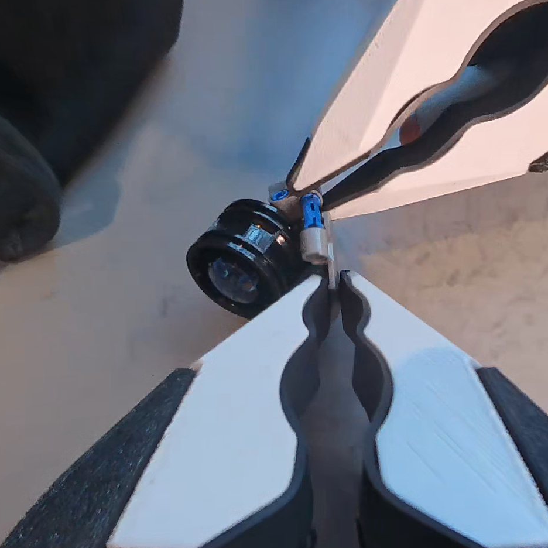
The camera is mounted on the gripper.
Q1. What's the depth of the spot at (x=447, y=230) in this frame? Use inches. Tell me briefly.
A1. From where the picture was taken, the spot at (x=447, y=230) is about 7 in away.

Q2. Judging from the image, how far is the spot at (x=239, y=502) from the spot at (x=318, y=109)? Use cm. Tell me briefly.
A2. The distance separating the spot at (x=239, y=502) and the spot at (x=318, y=109) is roughly 17 cm.

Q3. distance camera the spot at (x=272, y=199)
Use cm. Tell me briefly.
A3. The depth of the spot at (x=272, y=199) is 14 cm.

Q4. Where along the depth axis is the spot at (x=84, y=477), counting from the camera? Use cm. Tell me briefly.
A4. The distance between the lens and the spot at (x=84, y=477) is 8 cm.

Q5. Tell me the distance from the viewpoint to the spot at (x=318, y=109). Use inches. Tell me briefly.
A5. The spot at (x=318, y=109) lies at roughly 8 in from the camera.

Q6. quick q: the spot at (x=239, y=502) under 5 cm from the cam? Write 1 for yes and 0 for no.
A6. 0

